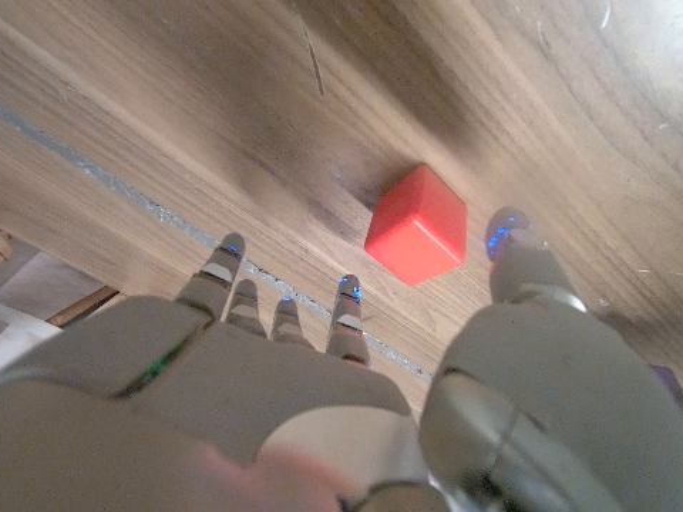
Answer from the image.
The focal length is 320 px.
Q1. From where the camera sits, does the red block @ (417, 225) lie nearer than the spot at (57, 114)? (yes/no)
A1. Yes.

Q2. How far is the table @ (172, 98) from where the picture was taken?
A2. 19.6 cm.

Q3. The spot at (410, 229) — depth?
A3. 15.7 cm.

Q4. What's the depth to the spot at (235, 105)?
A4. 18.6 cm.

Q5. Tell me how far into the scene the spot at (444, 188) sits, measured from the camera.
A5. 18.0 cm.

